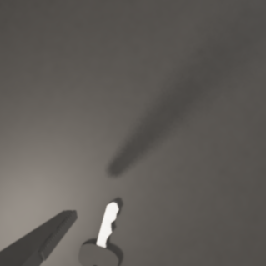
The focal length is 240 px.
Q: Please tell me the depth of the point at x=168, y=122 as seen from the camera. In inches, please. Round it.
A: 4 inches
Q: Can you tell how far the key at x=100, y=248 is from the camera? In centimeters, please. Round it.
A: 12 centimeters
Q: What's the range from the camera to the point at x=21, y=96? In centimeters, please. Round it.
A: 11 centimeters
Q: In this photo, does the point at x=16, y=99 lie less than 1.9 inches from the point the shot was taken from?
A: No
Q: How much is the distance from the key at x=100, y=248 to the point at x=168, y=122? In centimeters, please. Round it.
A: 8 centimeters
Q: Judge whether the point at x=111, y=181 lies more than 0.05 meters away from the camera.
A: Yes
